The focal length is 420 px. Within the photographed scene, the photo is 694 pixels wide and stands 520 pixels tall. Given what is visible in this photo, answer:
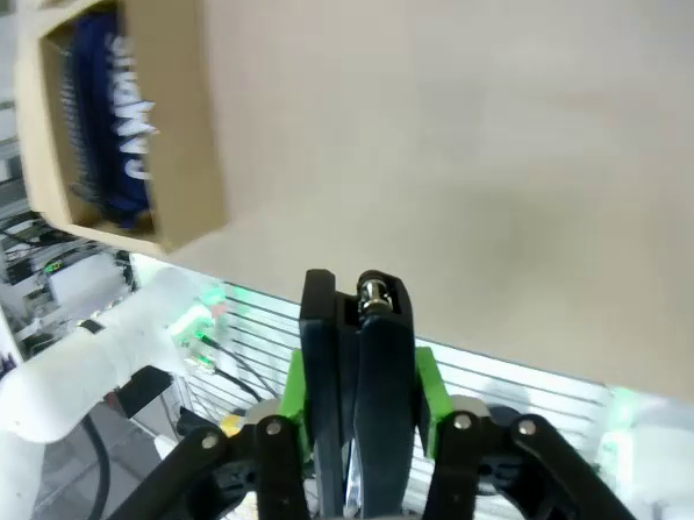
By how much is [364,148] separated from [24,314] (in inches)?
85.75

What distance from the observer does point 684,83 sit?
0.185 metres

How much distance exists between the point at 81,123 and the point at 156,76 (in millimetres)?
100

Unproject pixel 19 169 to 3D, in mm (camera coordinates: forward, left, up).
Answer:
(1844, 1878, 528)

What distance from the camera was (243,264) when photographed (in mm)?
416

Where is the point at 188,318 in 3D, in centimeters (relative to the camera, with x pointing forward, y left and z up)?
(65.5, 26.1, -9.6)

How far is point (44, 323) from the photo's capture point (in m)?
1.727

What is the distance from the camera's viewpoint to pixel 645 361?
264 mm

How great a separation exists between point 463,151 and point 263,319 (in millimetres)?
461

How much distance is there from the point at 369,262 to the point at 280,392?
1.458 ft

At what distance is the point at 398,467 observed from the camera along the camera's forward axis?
13.3cm

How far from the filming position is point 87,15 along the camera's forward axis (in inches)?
11.27

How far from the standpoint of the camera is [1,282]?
151.5cm

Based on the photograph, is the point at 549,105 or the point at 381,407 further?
the point at 549,105

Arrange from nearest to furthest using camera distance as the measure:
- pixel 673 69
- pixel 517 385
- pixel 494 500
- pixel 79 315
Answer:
pixel 673 69, pixel 517 385, pixel 494 500, pixel 79 315

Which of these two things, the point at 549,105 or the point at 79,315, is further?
the point at 79,315

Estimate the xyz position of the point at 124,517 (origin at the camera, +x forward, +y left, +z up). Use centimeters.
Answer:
(6.9, 4.7, -5.5)

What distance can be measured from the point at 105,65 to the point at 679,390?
57.7cm

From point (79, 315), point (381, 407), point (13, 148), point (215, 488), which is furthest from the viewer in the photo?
point (79, 315)

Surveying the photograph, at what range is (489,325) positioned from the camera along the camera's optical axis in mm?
318

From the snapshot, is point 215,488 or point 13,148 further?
point 13,148

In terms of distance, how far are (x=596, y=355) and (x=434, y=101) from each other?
0.228 meters

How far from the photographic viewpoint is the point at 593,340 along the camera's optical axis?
0.280 meters
